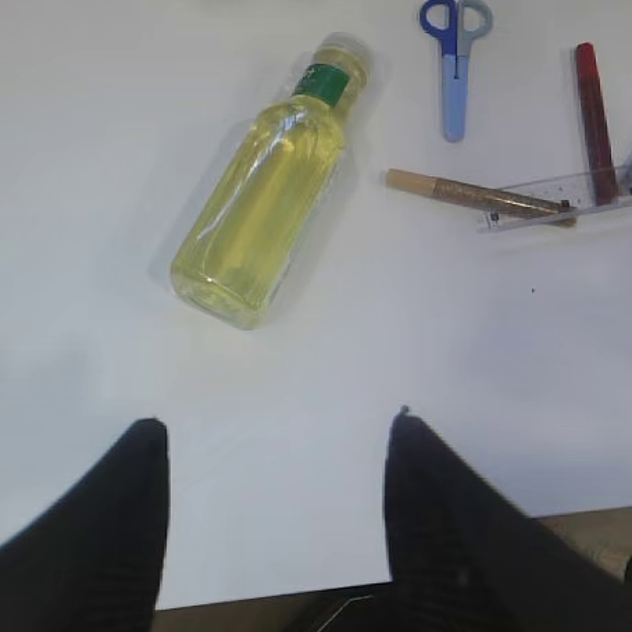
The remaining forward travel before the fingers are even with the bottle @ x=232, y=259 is 0.266 m.
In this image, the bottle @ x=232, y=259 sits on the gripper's left.
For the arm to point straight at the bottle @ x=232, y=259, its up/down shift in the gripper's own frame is 0.053 m down.
